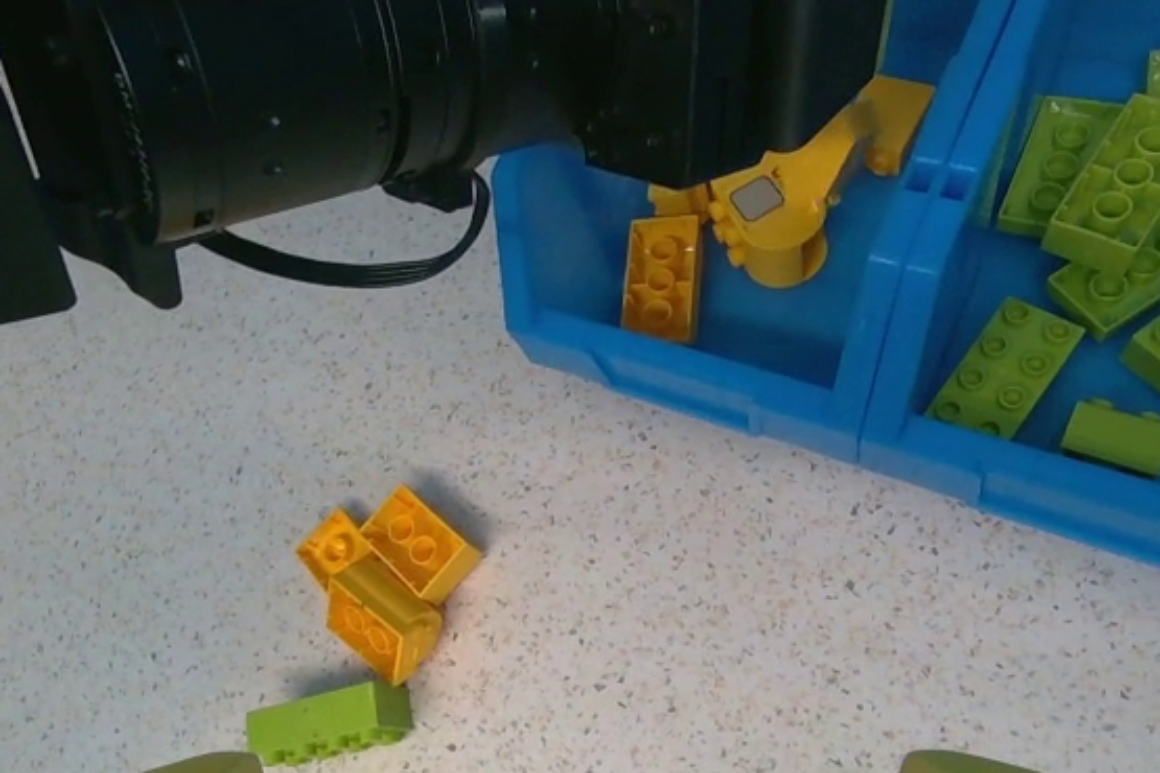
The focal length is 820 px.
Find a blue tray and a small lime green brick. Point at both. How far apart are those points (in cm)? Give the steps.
Blue tray: at (1081, 57), depth ≈ 35.8 cm
Small lime green brick: at (352, 719), depth ≈ 34.0 cm
Difference in the image plane ≈ 42.8 cm
Depth difference = 35.8 − 34.0 = 1.8 cm
Total distance = √(difference in the image plane² + depth difference²) = √(42.8² + 1.8²) = 42.8 cm
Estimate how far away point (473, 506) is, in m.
0.390
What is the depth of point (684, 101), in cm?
17.5
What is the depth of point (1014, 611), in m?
0.306
